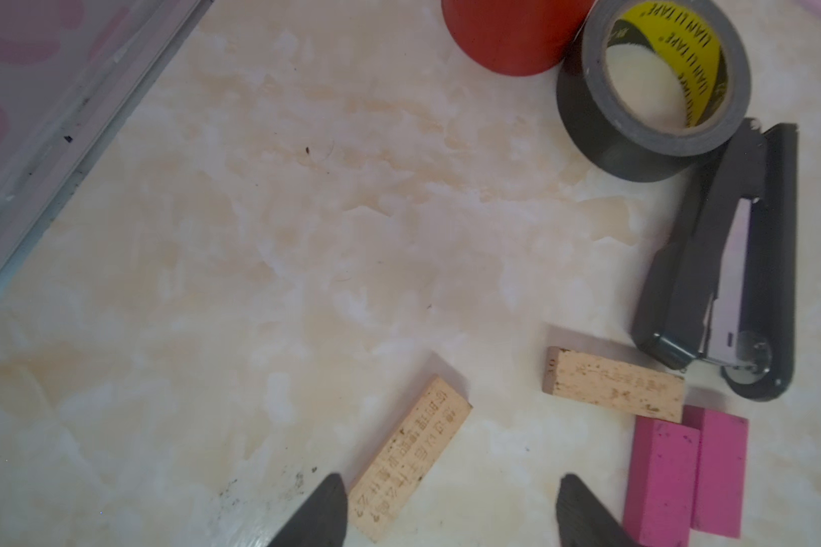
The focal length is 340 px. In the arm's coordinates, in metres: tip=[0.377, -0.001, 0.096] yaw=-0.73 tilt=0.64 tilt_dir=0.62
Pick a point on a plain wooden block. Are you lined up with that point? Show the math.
Plain wooden block: pixel (584, 378)
Going straight down, the gripper lands at: (428, 431)
Gap right in the picture ~ 0.083 m
Gap up in the picture ~ 0.023 m
Picture right, in the arm's axes = (cos(yaw), sin(yaw)) = (cos(-0.73), sin(-0.73)) = (0.745, -0.667)
Picture up, in the arm's axes = (-sin(yaw), cos(yaw)) = (0.667, 0.745)
Move = gap right * picture right + gap up * picture up = 0.083 * (0.745, -0.667) + 0.023 * (0.667, 0.745) = (0.077, -0.038) m
Goal = tip + move = (0.377, -0.001) + (0.077, -0.038) = (0.454, -0.039) m
Distance to move = sqrt(0.077**2 + (-0.038)**2) = 0.086 m
Lined up (within 0.02 m)? 0.086 >= 0.02, so no
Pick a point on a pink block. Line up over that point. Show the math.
Pink block: pixel (658, 506)
Going straight down, the gripper lands at: (428, 431)
Gap right in the picture ~ 0.120 m
Gap up in the picture ~ -0.039 m
Picture right, in the arm's axes = (cos(yaw), sin(yaw)) = (cos(-0.73), sin(-0.73)) = (0.745, -0.667)
Picture up, in the arm's axes = (-sin(yaw), cos(yaw)) = (0.667, 0.745)
Move = gap right * picture right + gap up * picture up = 0.120 * (0.745, -0.667) + (-0.039) * (0.667, 0.745) = (0.063, -0.109) m
Goal = tip + move = (0.377, -0.001) + (0.063, -0.109) = (0.440, -0.110) m
Distance to move = sqrt(0.063**2 + (-0.109)**2) = 0.126 m
Lined up already (within 0.02 m)? 0.126 >= 0.02, so no
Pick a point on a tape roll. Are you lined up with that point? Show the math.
Tape roll: pixel (685, 30)
Going straight down, the gripper lands at: (428, 431)
Gap right in the picture ~ 0.156 m
Gap up in the picture ~ 0.220 m
Picture right, in the arm's axes = (cos(yaw), sin(yaw)) = (cos(-0.73), sin(-0.73)) = (0.745, -0.667)
Picture up, in the arm's axes = (-sin(yaw), cos(yaw)) = (0.667, 0.745)
Move = gap right * picture right + gap up * picture up = 0.156 * (0.745, -0.667) + 0.220 * (0.667, 0.745) = (0.263, 0.060) m
Goal = tip + move = (0.377, -0.001) + (0.263, 0.060) = (0.640, 0.059) m
Distance to move = sqrt(0.263**2 + 0.060**2) = 0.270 m
Lined up (within 0.02 m)? 0.270 >= 0.02, so no
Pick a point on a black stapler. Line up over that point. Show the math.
Black stapler: pixel (715, 306)
Going straight down, the gripper lands at: (428, 431)
Gap right in the picture ~ 0.157 m
Gap up in the picture ~ 0.059 m
Picture right, in the arm's axes = (cos(yaw), sin(yaw)) = (cos(-0.73), sin(-0.73)) = (0.745, -0.667)
Picture up, in the arm's axes = (-sin(yaw), cos(yaw)) = (0.667, 0.745)
Move = gap right * picture right + gap up * picture up = 0.157 * (0.745, -0.667) + 0.059 * (0.667, 0.745) = (0.156, -0.061) m
Goal = tip + move = (0.377, -0.001) + (0.156, -0.061) = (0.533, -0.062) m
Distance to move = sqrt(0.156**2 + (-0.061)**2) = 0.168 m
Lined up already (within 0.02 m)? 0.168 >= 0.02, so no
